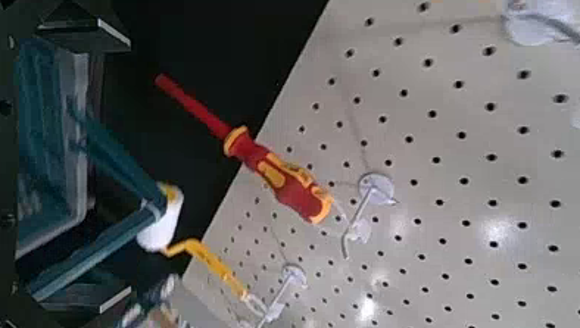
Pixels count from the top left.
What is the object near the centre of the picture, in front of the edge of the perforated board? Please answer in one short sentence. It is a screwdriver.
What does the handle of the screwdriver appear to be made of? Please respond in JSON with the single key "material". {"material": "plastic"}
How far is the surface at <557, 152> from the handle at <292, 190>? My estimate is 19.5 centimetres.
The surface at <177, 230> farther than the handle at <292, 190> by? The surface at <177, 230> is farther by 27.0 centimetres.
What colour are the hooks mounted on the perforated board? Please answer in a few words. White or light grey
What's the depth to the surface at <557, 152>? Its depth is about 23.4 centimetres.
